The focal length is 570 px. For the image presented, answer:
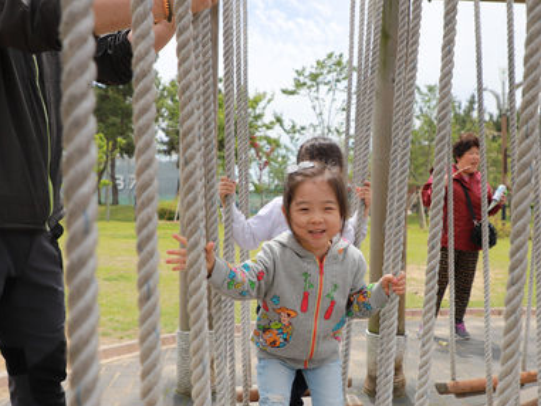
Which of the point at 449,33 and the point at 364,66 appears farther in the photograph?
the point at 364,66

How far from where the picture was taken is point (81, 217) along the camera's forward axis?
537 mm

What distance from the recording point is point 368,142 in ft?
8.24

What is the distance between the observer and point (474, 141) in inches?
170

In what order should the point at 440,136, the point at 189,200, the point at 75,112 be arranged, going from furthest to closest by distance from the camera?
the point at 440,136 > the point at 189,200 > the point at 75,112

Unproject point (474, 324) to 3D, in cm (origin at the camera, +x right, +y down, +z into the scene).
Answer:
(193, 115, 524)

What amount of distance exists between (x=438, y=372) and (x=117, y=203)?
3806cm

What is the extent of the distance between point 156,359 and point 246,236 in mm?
1896

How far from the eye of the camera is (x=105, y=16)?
120 centimetres

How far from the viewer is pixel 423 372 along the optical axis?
117 cm

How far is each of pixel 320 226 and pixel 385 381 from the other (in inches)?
24.6

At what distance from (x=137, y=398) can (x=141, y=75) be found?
2.87m

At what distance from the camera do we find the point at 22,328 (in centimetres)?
158

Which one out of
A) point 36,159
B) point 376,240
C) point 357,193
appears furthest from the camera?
point 376,240

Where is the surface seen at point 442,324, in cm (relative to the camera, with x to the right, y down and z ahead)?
(162, 114, 524)

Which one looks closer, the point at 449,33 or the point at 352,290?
the point at 449,33

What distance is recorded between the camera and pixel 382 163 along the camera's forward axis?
10.5ft

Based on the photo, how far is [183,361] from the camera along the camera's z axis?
10.6 feet

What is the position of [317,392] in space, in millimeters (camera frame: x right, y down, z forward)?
(166, 668, 1979)

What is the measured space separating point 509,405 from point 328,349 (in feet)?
4.15

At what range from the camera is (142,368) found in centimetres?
65

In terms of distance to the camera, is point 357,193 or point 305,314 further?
point 357,193

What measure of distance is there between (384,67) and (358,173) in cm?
89
